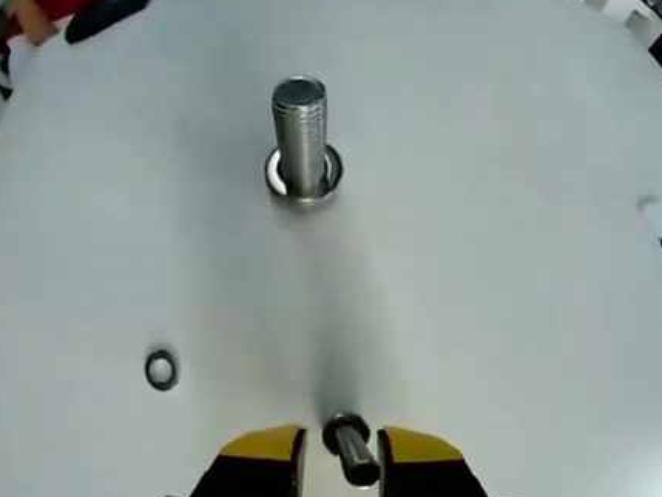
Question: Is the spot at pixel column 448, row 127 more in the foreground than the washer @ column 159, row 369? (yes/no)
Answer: No

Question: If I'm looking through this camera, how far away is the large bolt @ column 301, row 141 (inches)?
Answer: Maybe 4.6 inches.

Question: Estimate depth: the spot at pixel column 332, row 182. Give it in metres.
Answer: About 0.148 metres from the camera.

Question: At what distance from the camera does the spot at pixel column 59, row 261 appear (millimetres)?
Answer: 149 millimetres from the camera.

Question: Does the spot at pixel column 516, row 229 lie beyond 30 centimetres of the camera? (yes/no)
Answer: No

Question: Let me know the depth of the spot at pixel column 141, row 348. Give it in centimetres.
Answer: Somewhere near 13.6 centimetres.

